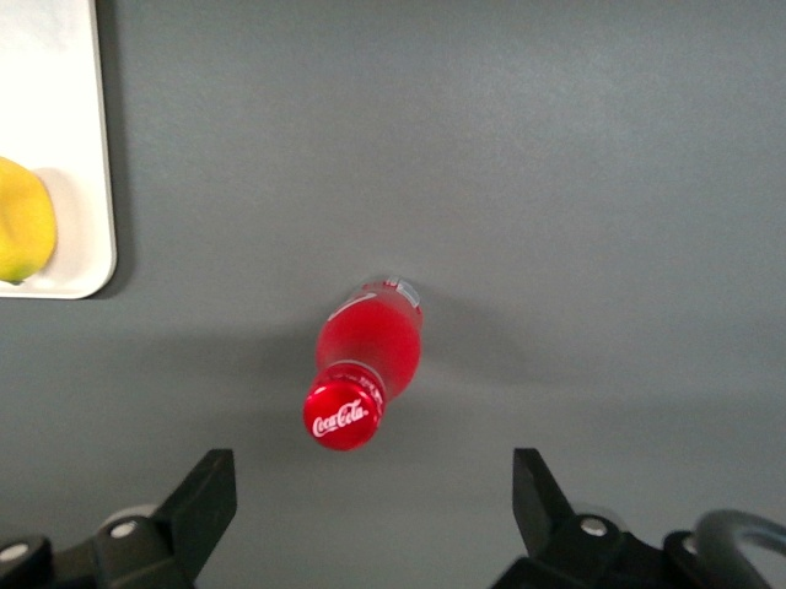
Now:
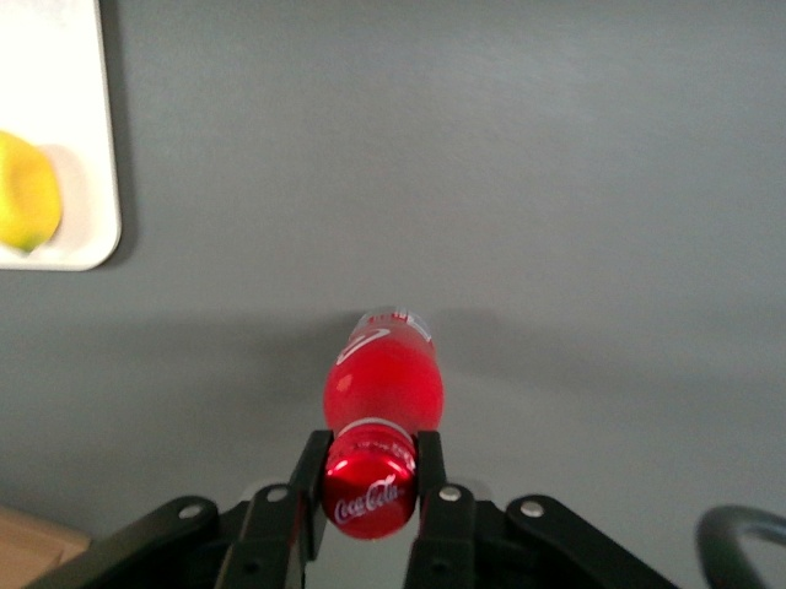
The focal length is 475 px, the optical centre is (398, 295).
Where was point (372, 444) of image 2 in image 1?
moved
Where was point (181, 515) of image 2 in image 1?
on the gripper
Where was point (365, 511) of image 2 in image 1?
moved
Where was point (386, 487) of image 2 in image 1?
moved
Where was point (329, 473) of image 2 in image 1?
on the gripper
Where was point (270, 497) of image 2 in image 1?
on the gripper
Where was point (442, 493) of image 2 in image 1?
on the gripper
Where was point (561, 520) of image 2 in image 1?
on the gripper
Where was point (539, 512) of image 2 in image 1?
on the gripper
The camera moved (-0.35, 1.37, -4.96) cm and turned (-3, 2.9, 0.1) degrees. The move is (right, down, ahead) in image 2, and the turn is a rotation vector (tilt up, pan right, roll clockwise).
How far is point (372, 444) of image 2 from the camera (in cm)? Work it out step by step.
Same point in image 1: it moved, so can't triangulate
Depth ≈ 12.1 cm
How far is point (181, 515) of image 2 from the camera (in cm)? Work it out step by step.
Same point in image 1: it moves with the camera, so can't triangulate
Depth ≈ 10.1 cm
